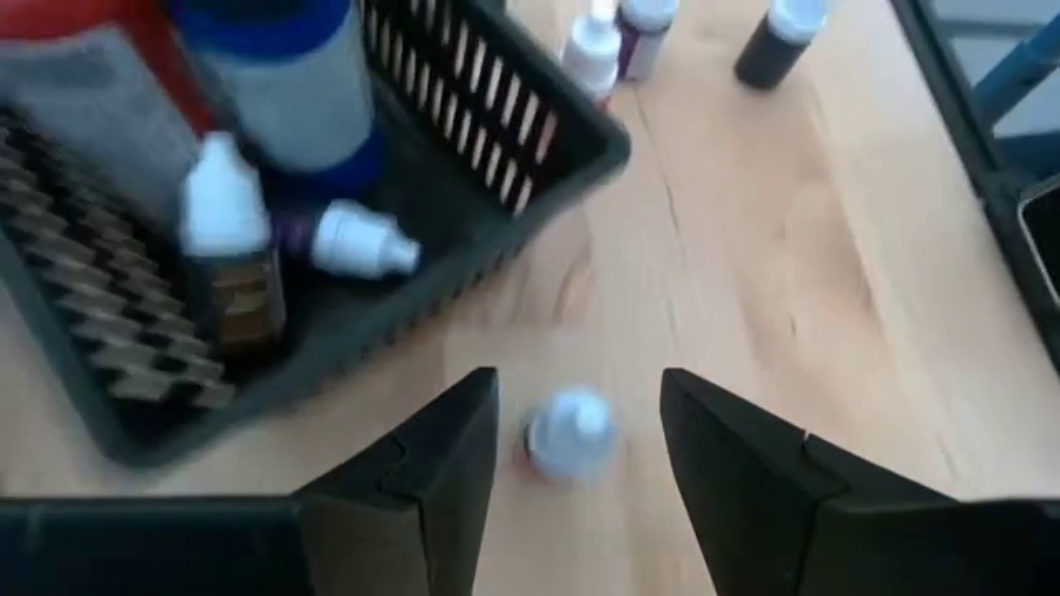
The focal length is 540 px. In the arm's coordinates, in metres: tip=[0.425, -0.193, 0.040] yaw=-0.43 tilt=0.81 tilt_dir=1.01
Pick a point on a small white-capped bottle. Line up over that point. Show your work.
Small white-capped bottle: at (567, 437)
Spot straight below the gripper: (566, 418)
Offset right in the picture ≈ 0.001 m
Offset up in the picture ≈ -0.004 m
Picture right, in the arm's axes = (cos(yaw), sin(yaw)) = (cos(-0.43), sin(-0.43)) = (0.909, -0.417)
Picture up, in the arm's axes = (-sin(yaw), cos(yaw)) = (0.417, 0.909)
Move = offset right · picture right + offset up · picture up = 0.001 · (0.909, -0.417) + (-0.004) · (0.417, 0.909) = (-0.001, -0.004) m
New position = tip + move = (0.425, -0.193) + (-0.001, -0.004) = (0.424, -0.197) m
Length of the move = √((-0.001)² + (-0.004)²) = 0.004 m
Lined up before moving (within 0.02 m)? 0.004 < 0.02, so yes
